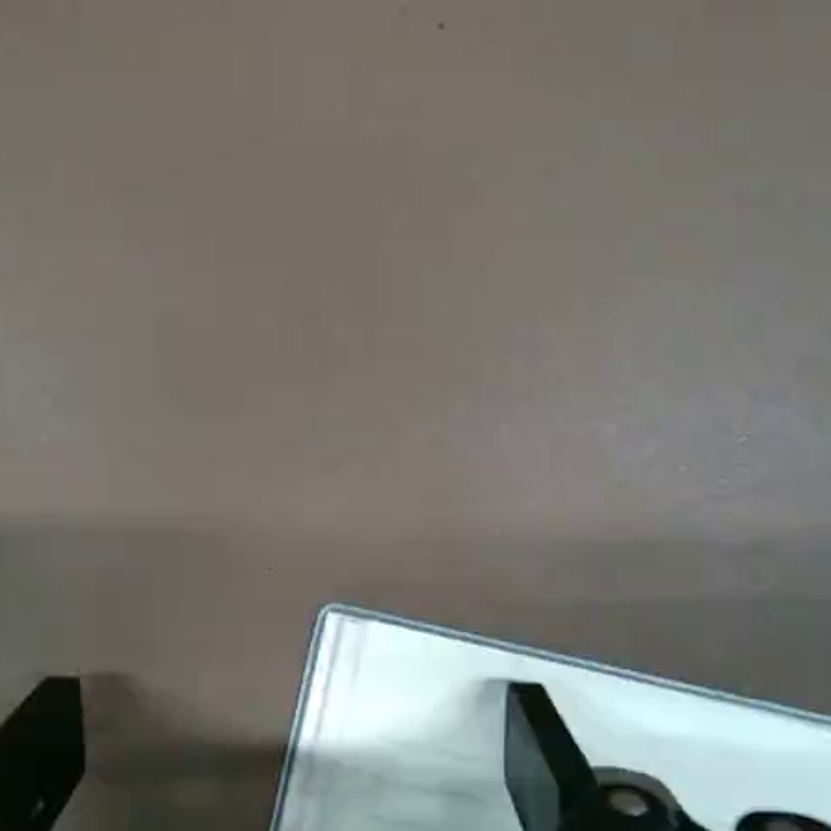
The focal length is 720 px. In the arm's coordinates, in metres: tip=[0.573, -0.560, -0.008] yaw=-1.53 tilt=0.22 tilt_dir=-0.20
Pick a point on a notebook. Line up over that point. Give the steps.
Notebook: pixel (393, 804)
Going straight down, the gripper lands at: (297, 690)
Error right in the image ≈ 0.019 m
Error up in the image ≈ -0.020 m
Image right, in the arm's axes = (cos(yaw), sin(yaw)) = (cos(-1.53), sin(-1.53)) = (0.041, -0.999)
Image up, in the arm's axes = (-sin(yaw), cos(yaw)) = (0.999, 0.041)
Move = error right × image right + error up × image up = 0.019 × (0.041, -0.999) + (-0.020) × (0.999, 0.041) = (-0.019, -0.020) m
Target = tip + move = (0.573, -0.560) + (-0.019, -0.020) = (0.554, -0.580) m
Length of the move = √((-0.019)² + (-0.020)²) = 0.028 m
Lined up before moving (within 0.02 m)? 0.028 ≥ 0.02, so no
